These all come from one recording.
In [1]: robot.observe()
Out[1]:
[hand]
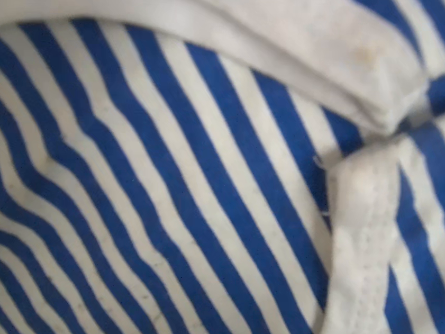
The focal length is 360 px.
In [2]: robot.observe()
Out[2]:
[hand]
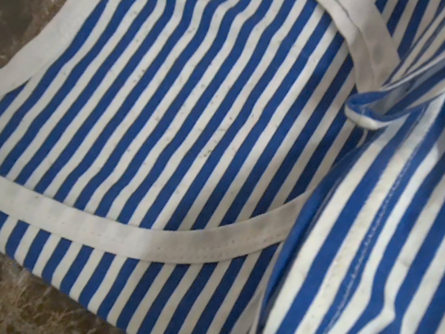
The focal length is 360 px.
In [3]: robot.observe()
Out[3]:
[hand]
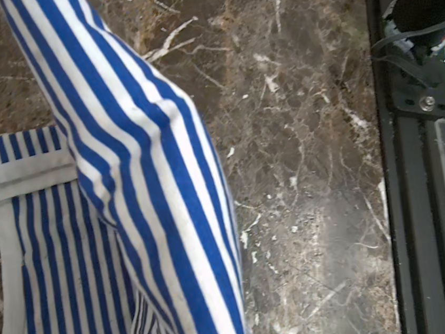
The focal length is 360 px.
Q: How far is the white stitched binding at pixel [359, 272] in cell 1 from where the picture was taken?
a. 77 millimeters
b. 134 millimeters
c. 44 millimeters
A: a
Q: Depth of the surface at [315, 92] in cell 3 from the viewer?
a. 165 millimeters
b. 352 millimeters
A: b
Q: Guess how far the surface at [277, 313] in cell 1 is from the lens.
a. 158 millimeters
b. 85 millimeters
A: b
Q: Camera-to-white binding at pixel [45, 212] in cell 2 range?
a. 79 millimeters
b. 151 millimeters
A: b
